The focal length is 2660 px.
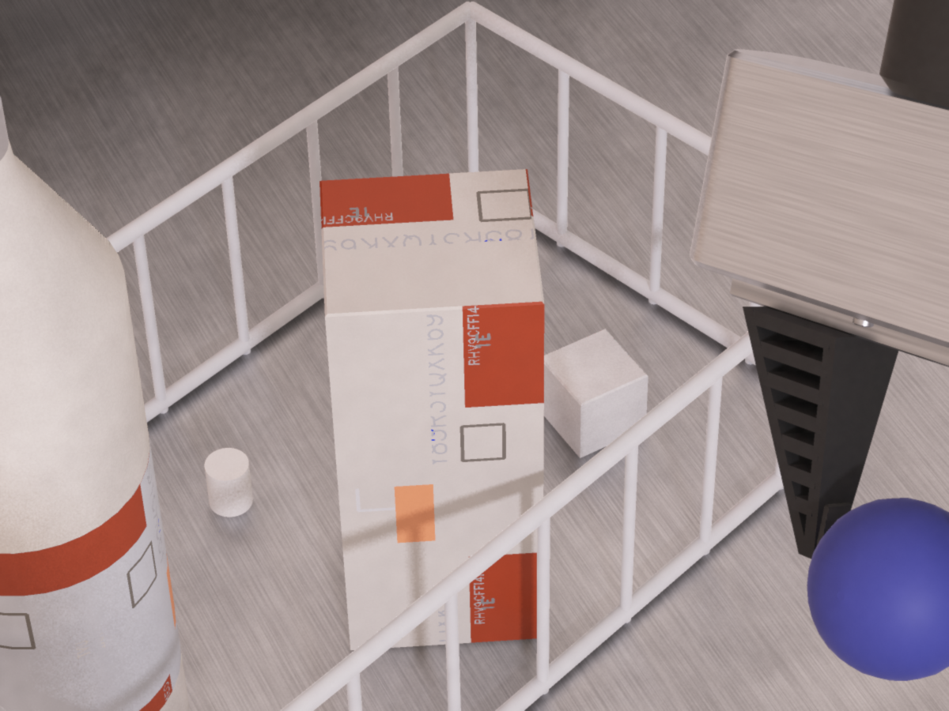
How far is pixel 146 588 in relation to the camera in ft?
3.067

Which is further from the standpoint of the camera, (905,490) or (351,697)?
(905,490)

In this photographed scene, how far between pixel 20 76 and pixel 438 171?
0.719 ft

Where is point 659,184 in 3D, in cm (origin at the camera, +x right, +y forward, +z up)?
(7.9, 113.4, 7.3)

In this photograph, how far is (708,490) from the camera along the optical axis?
1.054 m

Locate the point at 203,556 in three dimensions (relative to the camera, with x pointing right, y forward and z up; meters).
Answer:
(-0.111, 1.085, -0.082)

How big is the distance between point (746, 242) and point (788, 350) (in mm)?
28

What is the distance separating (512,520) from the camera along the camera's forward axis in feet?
3.280

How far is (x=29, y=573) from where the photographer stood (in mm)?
891

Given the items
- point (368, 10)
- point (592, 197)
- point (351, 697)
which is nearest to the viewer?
point (351, 697)

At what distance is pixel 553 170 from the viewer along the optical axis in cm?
125.0

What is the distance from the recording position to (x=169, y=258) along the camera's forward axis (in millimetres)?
1211

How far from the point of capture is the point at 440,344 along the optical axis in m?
0.931

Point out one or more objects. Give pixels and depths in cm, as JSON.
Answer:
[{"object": "box", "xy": [435, 393], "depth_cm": 94.8}, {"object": "cap", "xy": [228, 482], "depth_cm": 108.4}]

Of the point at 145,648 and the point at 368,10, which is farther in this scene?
the point at 368,10

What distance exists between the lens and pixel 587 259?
47.23 inches

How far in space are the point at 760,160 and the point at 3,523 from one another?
0.343 m

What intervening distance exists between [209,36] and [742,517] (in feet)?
1.334
